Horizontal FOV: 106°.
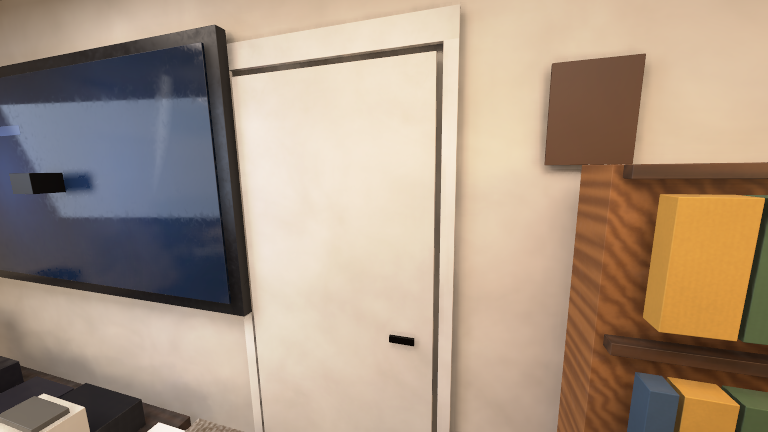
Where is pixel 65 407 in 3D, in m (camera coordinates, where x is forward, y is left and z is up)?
(0.988, 1.073, -0.645)

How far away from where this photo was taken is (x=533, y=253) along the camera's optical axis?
1000 mm

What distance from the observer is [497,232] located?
1.023 m

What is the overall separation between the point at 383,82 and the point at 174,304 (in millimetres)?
1421

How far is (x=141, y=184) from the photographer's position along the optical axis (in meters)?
1.347

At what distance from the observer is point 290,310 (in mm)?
1284

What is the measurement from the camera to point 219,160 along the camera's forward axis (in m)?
1.215

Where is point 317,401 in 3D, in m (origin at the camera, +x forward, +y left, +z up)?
(1.322, 0.300, -0.836)

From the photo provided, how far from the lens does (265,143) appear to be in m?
1.185

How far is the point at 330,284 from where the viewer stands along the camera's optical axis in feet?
3.946

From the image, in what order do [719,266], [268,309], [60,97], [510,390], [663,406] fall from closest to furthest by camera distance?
1. [719,266]
2. [663,406]
3. [510,390]
4. [268,309]
5. [60,97]

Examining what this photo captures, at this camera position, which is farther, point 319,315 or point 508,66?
point 319,315

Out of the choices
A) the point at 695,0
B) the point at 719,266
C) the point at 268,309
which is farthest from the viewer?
the point at 268,309

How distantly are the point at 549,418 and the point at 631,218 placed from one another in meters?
0.853

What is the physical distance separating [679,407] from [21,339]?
11.554 ft

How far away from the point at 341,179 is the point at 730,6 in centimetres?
119.2

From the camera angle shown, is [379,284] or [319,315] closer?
[379,284]

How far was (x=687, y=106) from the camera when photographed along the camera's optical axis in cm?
82.1

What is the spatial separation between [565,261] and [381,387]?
0.862 metres

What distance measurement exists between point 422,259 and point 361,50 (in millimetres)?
770

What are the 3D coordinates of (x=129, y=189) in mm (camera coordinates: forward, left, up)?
(1375, 1193, 124)

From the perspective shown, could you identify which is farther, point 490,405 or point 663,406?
point 490,405

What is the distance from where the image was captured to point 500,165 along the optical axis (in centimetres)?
98.6
